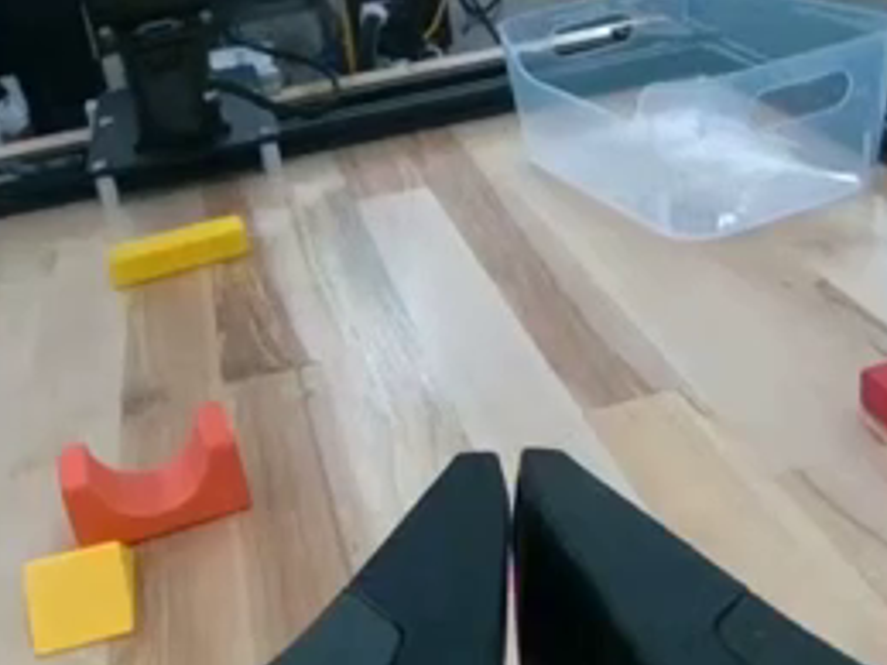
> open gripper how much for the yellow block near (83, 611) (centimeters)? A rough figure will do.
Approx. 3cm.
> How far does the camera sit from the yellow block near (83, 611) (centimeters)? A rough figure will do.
Approx. 35cm.
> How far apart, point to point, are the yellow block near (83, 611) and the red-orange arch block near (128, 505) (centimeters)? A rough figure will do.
Approx. 5cm.
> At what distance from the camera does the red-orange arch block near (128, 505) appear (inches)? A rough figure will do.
Approx. 15in.
